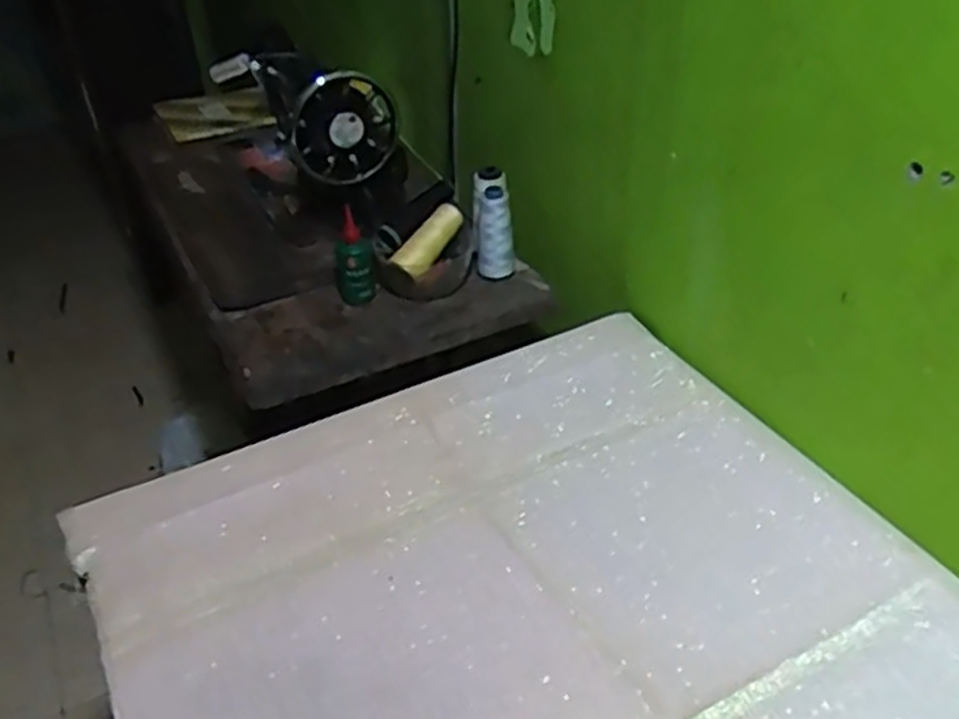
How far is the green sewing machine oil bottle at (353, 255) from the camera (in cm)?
99.7
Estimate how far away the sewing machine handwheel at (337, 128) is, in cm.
102.5
